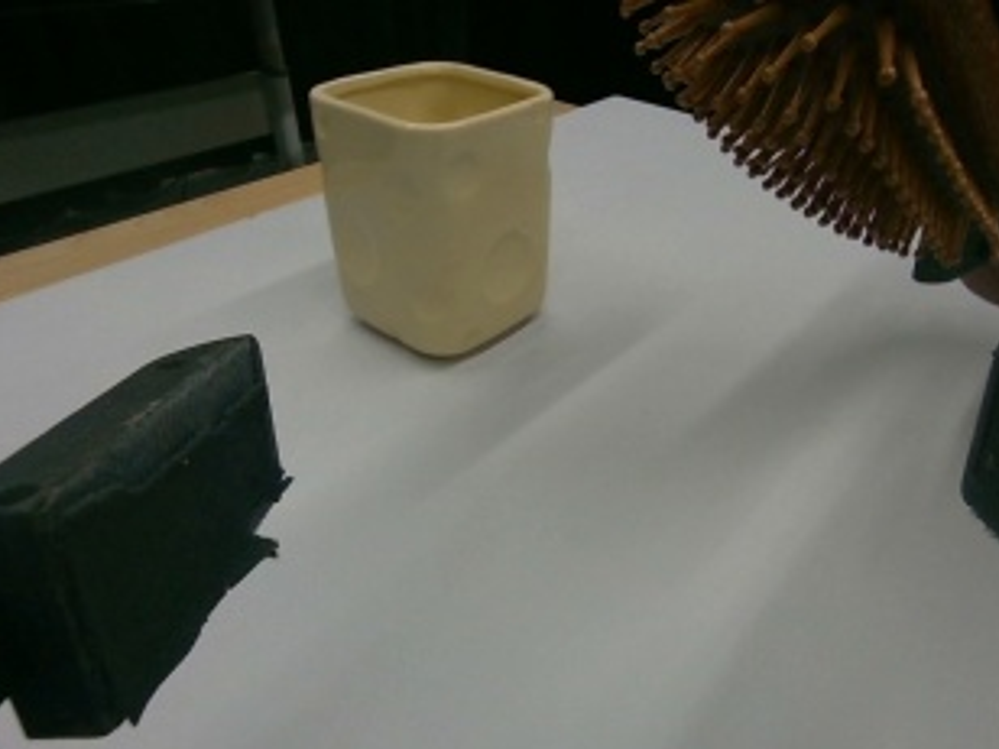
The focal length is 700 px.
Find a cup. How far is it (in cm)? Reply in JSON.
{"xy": [439, 202], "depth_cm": 27.2}
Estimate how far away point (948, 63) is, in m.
0.145
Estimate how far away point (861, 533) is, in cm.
25.4
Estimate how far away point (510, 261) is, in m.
0.316
